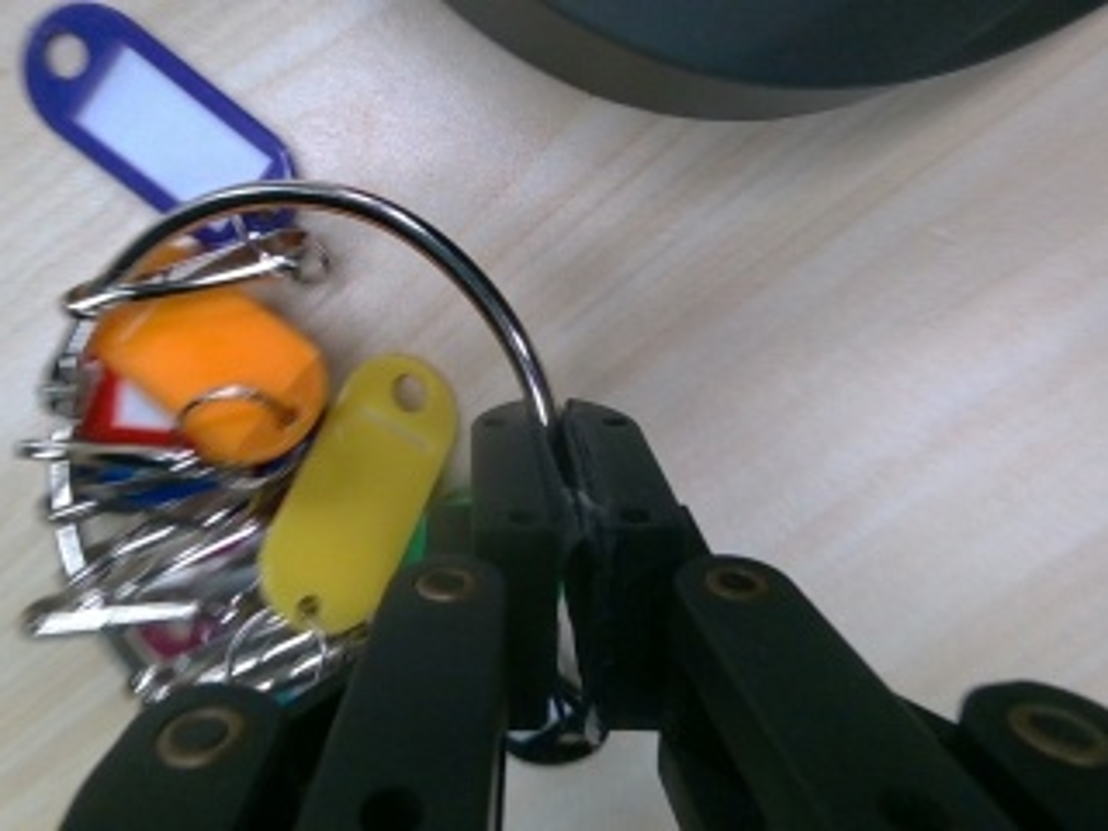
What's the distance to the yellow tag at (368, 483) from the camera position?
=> It's roughly 11.9 cm from the lens.
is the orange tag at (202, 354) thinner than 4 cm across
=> yes
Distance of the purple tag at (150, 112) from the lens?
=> Approximately 11.9 cm.
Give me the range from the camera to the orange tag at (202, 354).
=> 11.1 cm from the camera.
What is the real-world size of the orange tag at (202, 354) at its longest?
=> Best guess, 3.1 cm.
